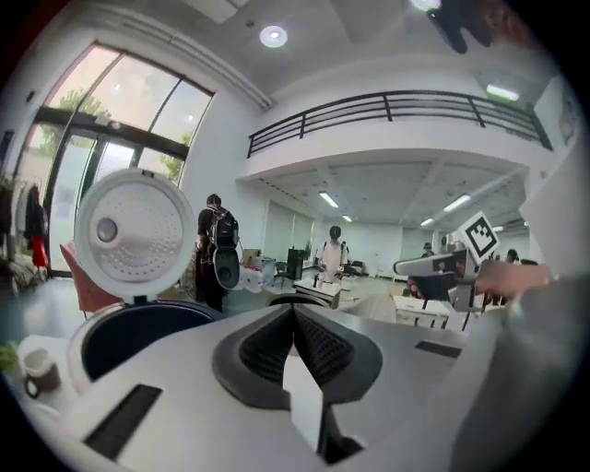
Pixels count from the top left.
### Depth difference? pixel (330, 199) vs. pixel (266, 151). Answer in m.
1.03

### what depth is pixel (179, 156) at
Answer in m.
2.13

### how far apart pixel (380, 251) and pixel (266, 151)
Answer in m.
5.41

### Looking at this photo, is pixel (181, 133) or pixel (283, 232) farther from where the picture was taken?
pixel (283, 232)

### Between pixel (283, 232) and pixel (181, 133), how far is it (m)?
3.96

